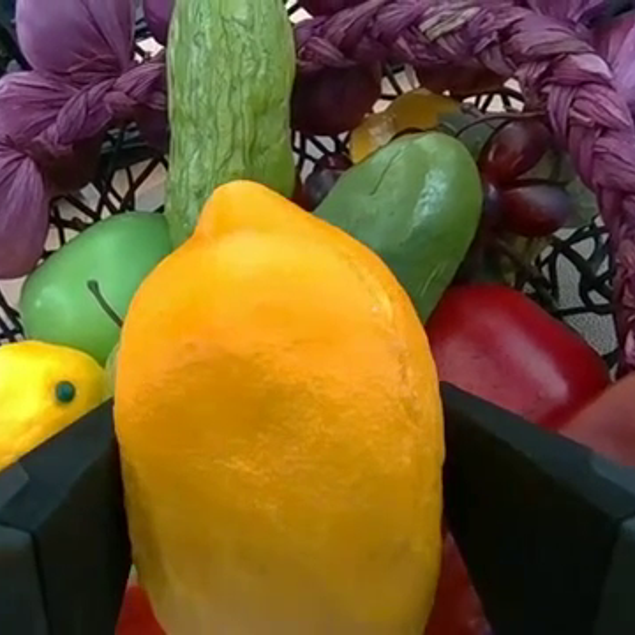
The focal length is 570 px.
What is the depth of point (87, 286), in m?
0.204
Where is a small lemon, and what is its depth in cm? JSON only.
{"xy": [32, 406], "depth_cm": 17.0}
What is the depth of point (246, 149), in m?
0.180
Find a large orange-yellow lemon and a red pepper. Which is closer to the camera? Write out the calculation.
Large orange-yellow lemon: at (277, 406), depth ≈ 7.6 cm
Red pepper: at (515, 355), depth ≈ 13.9 cm
Comparison: 7.6 < 13.9
Answer: large orange-yellow lemon
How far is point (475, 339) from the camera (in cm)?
14.3
